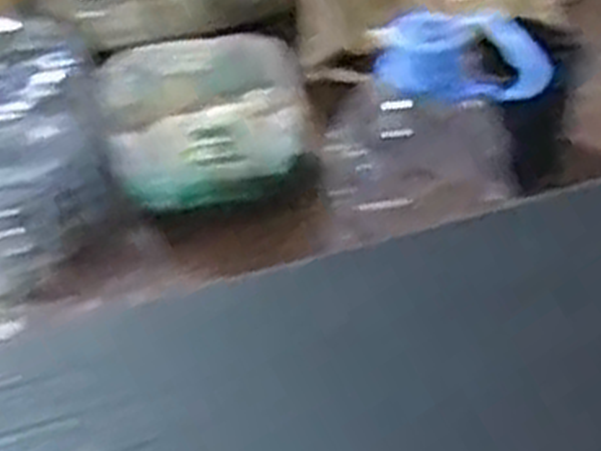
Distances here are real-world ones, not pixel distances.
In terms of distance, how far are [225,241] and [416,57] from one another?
0.156 metres

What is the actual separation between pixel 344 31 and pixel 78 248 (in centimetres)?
20.8

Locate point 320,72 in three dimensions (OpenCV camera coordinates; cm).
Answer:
(1.2, -9.4, 74.8)

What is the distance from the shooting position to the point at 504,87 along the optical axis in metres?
0.585

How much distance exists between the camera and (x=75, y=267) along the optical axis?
64.9cm

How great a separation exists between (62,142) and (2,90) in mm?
50

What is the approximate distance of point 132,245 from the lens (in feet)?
2.162

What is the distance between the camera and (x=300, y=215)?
2.185ft

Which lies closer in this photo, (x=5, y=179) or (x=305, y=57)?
(x=5, y=179)

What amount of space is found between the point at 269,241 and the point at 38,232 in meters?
0.122

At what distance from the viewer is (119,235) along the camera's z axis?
659 millimetres

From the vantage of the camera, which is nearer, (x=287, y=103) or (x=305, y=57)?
(x=287, y=103)

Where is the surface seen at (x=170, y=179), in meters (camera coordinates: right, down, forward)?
(-0.068, -0.024, 0.647)

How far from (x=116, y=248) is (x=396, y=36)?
0.191 m

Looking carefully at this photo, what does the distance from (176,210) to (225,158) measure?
4.5 centimetres

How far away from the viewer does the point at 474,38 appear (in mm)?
584

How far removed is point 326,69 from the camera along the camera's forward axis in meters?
0.748

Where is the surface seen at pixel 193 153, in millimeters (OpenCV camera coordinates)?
(-56, -37, 641)

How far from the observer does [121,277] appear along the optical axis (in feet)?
2.147

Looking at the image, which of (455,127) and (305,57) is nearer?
(455,127)

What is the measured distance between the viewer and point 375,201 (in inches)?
24.91
